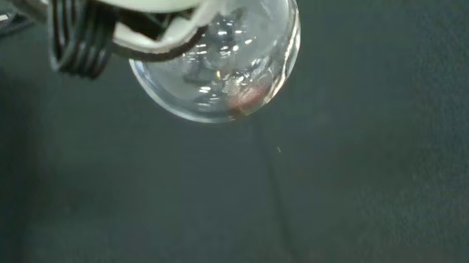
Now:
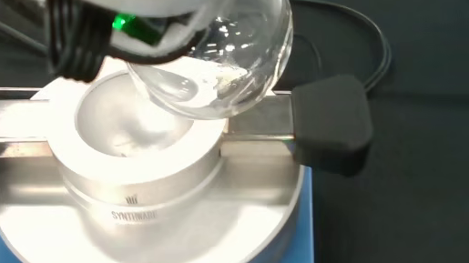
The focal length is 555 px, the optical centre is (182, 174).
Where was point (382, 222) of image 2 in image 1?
[63, 79]
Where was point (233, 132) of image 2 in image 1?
out of view
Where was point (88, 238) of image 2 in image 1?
out of view
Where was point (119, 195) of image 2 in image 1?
out of view
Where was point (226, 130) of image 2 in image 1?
out of view
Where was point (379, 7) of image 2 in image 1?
out of view
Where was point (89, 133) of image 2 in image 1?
out of view
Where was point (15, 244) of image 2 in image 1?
out of view
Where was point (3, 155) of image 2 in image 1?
out of view
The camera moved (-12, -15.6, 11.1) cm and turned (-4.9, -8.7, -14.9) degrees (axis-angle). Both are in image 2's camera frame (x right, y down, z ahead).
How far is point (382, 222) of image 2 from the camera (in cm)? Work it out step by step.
Match in image 1: (63, 79)
Lens distortion: small
Corrected for the turn = (63, 79) rotated by (4.9, 8.7, 14.9) degrees = (181, 15)
Shift in y = 15 - 222 = -207 px
Pixels from centre = 15 - 174 = -159 px
Depth = (focal length × move down - pixels from centre × move ahead) / shift = (555 × (-15.6) - (-159) × 11.1) / (-207) = (-8658 - (-1764.9)) / (-207) = -6893.1 / (-207) = 33.3 cm
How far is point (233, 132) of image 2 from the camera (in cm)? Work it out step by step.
Match in image 1: out of view, so can't triangulate
Depth by eye ≈ 23.3 cm
